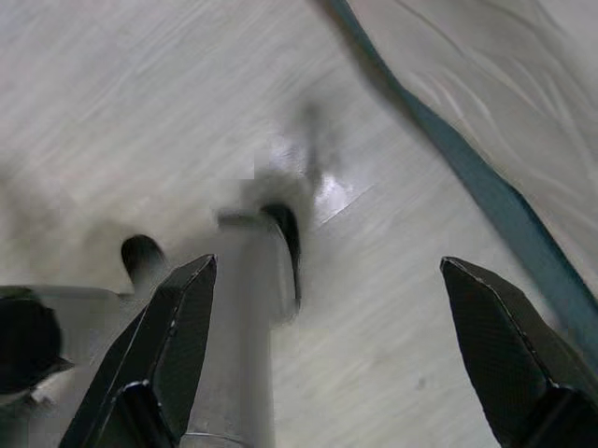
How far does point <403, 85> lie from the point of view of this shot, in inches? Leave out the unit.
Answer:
12.8
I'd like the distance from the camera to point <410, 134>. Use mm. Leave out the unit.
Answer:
577
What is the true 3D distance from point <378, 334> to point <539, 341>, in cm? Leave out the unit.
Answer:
57.1
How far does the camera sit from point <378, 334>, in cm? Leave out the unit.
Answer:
61.4
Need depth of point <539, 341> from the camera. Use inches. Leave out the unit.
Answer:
2.8
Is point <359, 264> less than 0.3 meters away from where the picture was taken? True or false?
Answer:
False
